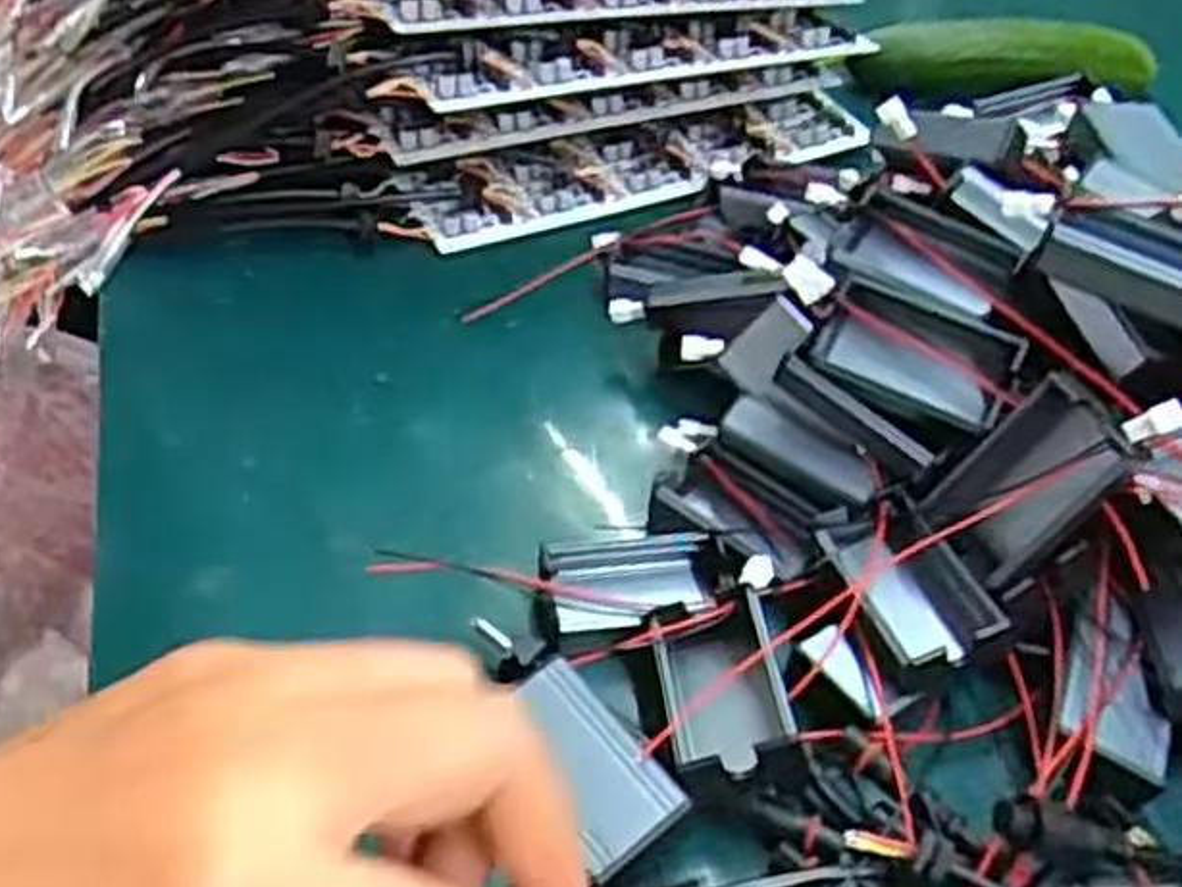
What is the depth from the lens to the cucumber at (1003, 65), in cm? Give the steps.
Edge pixels: (851, 61), (1157, 61)
True size across the line of sight ≈ 14.1 cm
Apparent size = 1157 − 851 = 306 px
Focal length ≈ 1250 px
Depth = focal length × true size ÷ apparent size = 1250 × 14.1 ÷ 306 = 57.6 cm
